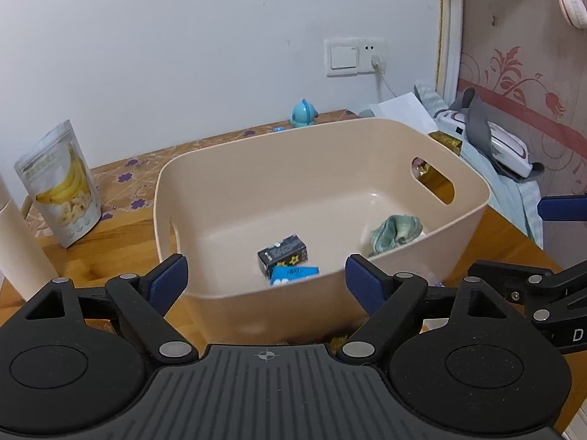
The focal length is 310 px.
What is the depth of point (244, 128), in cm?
67.0
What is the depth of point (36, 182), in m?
0.333
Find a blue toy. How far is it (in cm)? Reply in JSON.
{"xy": [303, 114], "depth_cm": 58.8}
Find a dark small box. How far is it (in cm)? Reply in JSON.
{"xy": [282, 254], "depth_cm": 32.3}
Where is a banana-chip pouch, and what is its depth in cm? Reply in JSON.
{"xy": [59, 183], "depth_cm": 36.7}
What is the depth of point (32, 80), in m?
0.445
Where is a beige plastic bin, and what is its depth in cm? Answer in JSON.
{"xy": [226, 179], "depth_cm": 36.1}
